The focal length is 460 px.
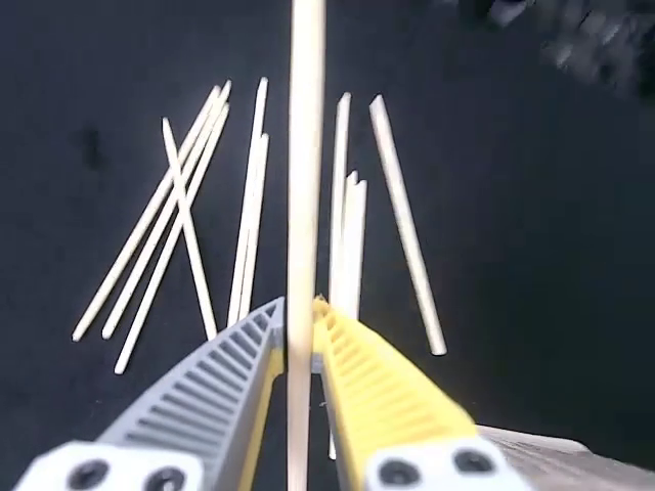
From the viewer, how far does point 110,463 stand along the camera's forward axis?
0.237ft

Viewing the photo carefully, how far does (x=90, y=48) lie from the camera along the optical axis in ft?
1.105

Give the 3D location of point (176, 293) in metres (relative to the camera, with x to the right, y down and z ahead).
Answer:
(-0.094, 0.036, 0.314)

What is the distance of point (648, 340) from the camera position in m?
0.339

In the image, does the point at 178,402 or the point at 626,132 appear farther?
the point at 626,132

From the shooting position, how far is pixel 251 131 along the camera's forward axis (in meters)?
0.338

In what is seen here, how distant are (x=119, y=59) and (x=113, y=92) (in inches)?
1.00

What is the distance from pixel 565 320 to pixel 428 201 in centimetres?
13.0

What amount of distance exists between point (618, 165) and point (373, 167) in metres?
0.191

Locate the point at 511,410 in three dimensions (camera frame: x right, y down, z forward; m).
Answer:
(0.134, 0.117, 0.321)

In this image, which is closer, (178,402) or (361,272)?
(178,402)

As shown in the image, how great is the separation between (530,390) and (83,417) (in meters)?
0.298

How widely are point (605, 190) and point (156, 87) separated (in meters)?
0.343

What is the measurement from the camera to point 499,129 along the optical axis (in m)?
0.351

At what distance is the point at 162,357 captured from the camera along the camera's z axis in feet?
1.004

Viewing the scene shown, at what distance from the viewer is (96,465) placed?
0.072 metres

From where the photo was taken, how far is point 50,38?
1.101 feet

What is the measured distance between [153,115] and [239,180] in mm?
78

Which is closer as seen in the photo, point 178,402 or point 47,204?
point 178,402

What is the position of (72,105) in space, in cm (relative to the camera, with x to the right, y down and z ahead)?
(-17.2, -9.4, 33.0)

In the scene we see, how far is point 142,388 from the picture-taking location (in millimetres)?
302
